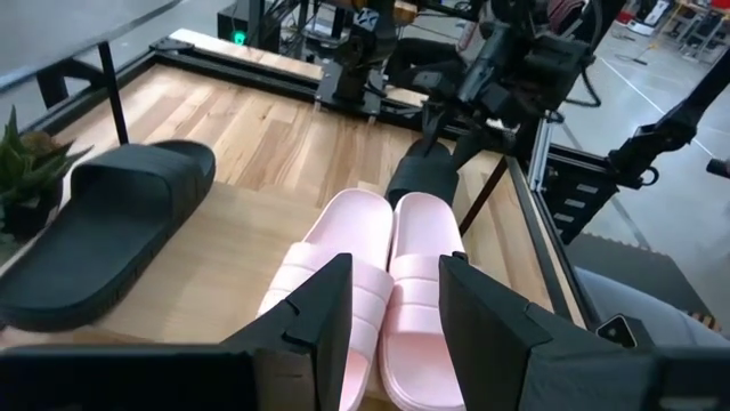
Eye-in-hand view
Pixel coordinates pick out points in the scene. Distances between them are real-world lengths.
the spot at [321, 361] distance from the spot at [342, 95]: 71.0 centimetres.
the spot at [494, 293] depth (from camera): 7.8 centimetres.
the spot at [321, 361] z distance from camera: 6.0 centimetres.
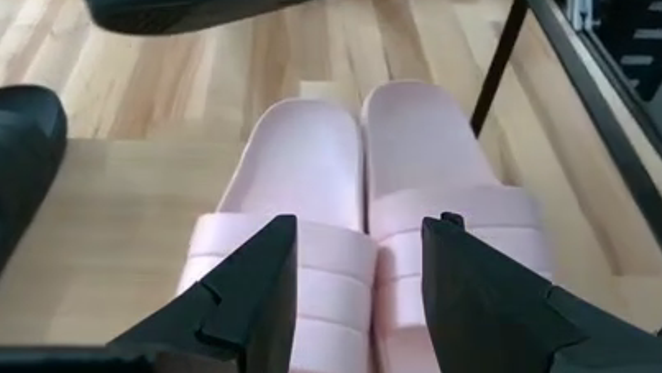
the spot at [230, 140] distance from the spot at [109, 285]: 18.2 centimetres.
the spot at [109, 285] depth (from camera): 31.5 centimetres.
the spot at [137, 48] z distance from camera: 54.3 centimetres.
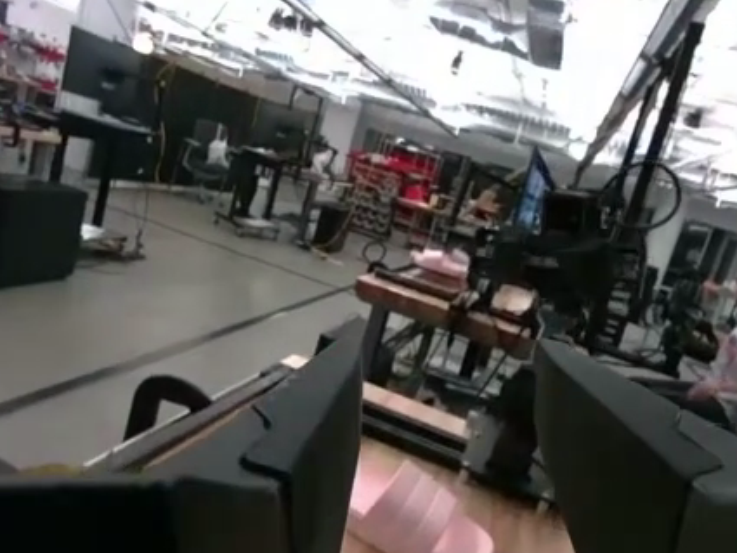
the spot at [103, 141] distance from the spot at [319, 286]: 211.1 centimetres.
the spot at [11, 184] depth (from camera): 330.2 centimetres.
the spot at [337, 418] z distance from camera: 7.8 centimetres.
